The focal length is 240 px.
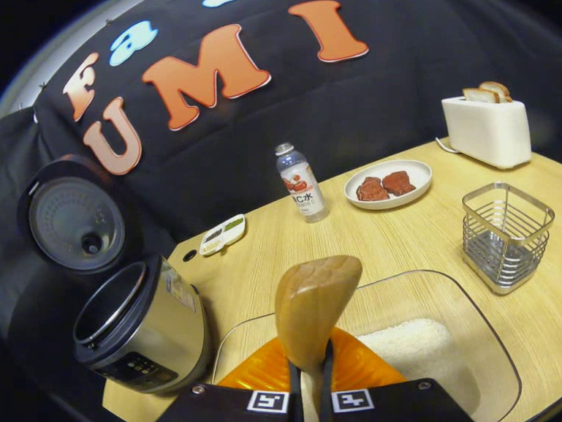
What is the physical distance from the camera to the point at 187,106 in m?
0.612

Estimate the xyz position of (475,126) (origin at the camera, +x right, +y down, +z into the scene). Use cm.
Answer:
(39.2, -21.2, 32.8)

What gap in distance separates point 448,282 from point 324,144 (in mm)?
556

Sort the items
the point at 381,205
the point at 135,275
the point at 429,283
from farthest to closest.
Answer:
the point at 381,205, the point at 135,275, the point at 429,283

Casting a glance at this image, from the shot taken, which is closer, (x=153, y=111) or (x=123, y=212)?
(x=123, y=212)

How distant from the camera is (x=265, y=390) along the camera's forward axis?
0.068 metres

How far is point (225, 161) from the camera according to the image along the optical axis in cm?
71.0

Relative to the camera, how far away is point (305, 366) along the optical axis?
8.7cm

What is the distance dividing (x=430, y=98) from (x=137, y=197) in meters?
1.094

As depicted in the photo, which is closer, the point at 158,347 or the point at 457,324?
the point at 457,324

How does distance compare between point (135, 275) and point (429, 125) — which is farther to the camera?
point (429, 125)

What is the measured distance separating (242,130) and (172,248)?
596 mm

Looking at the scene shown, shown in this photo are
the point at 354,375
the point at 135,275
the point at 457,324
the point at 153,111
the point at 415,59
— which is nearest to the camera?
the point at 354,375

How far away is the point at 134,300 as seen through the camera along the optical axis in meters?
0.212

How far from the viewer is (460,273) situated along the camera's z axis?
0.696 feet

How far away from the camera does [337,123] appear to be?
0.624 metres

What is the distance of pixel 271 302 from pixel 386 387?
29.2 cm

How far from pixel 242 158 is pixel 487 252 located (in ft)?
2.193

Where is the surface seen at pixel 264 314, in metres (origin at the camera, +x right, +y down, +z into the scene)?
(-0.027, 0.171, 0.315)

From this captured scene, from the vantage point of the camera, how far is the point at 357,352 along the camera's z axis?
9.4 cm

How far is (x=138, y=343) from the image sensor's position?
0.174 meters

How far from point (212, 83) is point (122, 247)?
55.2 cm

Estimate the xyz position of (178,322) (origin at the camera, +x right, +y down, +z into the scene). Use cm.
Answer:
(-12.8, 14.7, 23.3)
